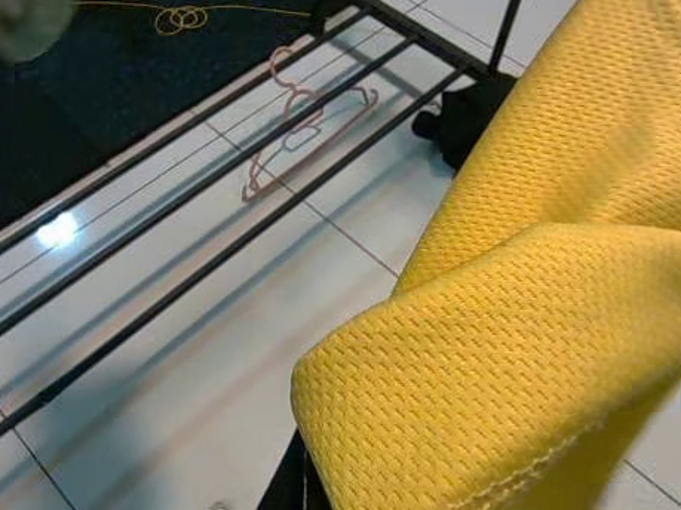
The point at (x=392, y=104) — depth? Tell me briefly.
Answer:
Somewhere near 1.140 m.
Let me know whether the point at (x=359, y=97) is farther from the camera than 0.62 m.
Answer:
Yes.
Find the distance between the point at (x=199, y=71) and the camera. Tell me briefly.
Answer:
Close to 1.131 m.
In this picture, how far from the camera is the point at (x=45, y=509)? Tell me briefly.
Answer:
Its depth is about 0.714 m.
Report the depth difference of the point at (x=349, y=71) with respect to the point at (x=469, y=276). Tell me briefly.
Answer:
Around 1.093 m deeper.
